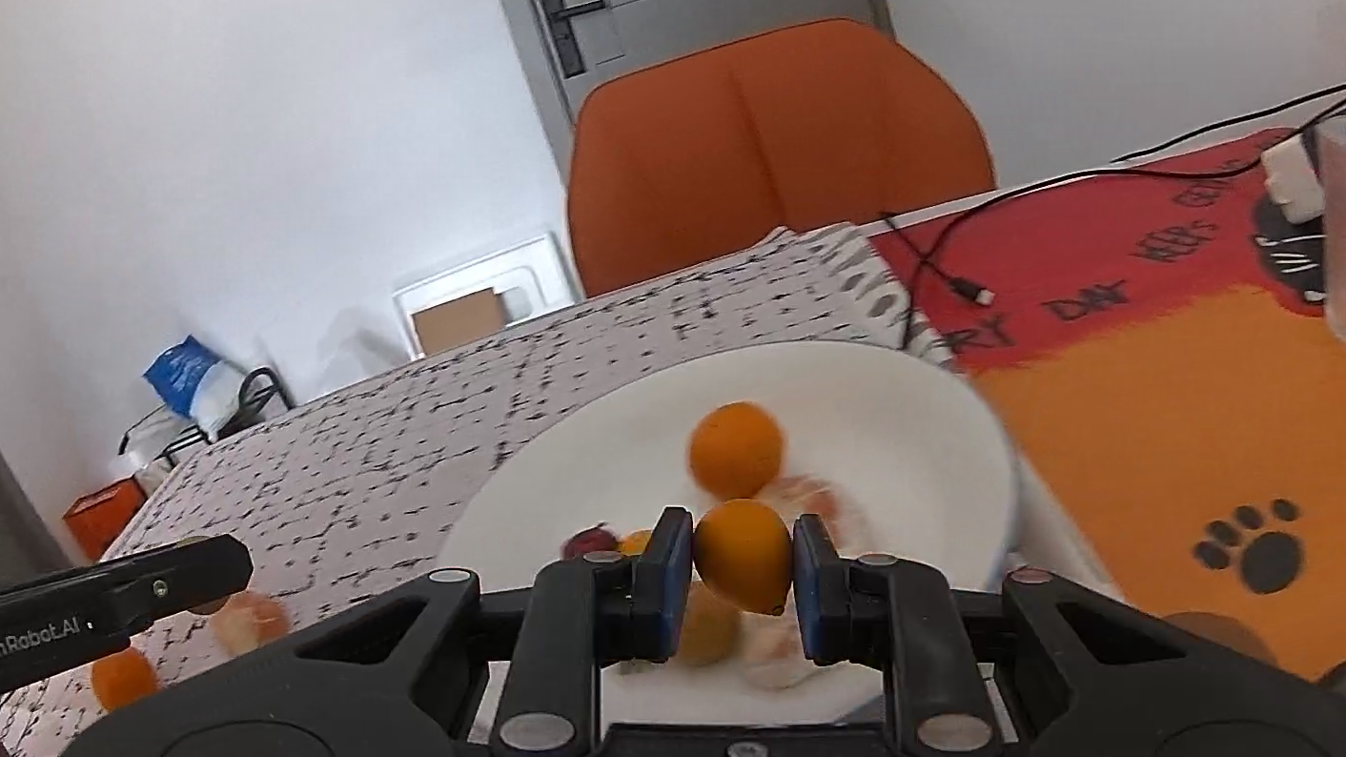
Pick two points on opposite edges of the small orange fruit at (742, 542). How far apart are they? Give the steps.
Actual size ≈ 2.0 cm
Edges: (742, 500), (742, 611)
Size in the image = 611 - 500 = 111 px
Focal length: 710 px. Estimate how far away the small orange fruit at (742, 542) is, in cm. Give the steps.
Depth = focal length × actual size / size in the image = 710 × 2.0 / 111 = 12.8 cm
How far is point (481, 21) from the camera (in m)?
1.470
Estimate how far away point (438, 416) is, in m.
0.437
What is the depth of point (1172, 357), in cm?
29.4
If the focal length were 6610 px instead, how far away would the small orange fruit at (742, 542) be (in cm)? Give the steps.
Depth = focal length × actual size / size in the image = 6610 × 2.0 / 111 = 119.1 cm
